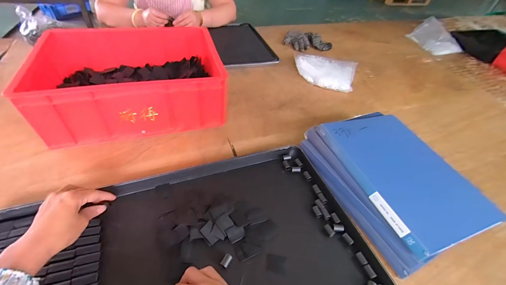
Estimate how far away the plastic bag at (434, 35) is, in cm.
116.4
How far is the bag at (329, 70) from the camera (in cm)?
85.5
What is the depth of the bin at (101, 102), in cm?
61.0
